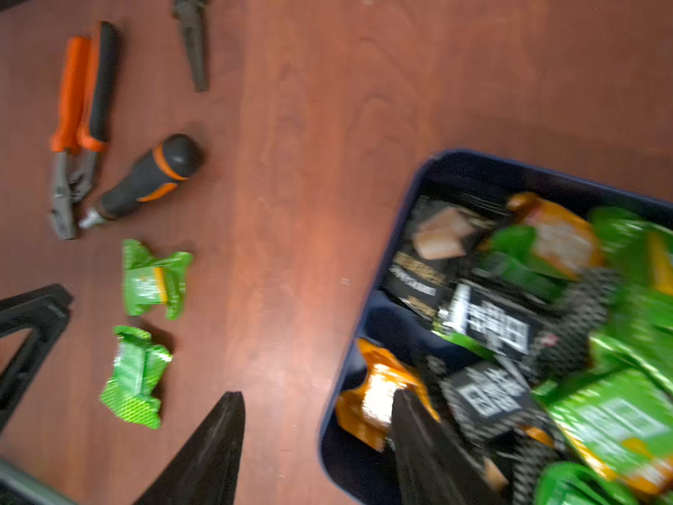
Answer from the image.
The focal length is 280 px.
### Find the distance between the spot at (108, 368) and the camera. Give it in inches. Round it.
about 11 in

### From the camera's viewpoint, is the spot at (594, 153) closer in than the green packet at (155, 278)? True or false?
true

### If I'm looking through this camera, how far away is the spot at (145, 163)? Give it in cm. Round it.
about 22 cm

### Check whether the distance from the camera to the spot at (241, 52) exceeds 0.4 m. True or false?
false

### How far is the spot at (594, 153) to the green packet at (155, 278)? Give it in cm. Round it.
about 33 cm

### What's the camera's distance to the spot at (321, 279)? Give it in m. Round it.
about 0.22 m

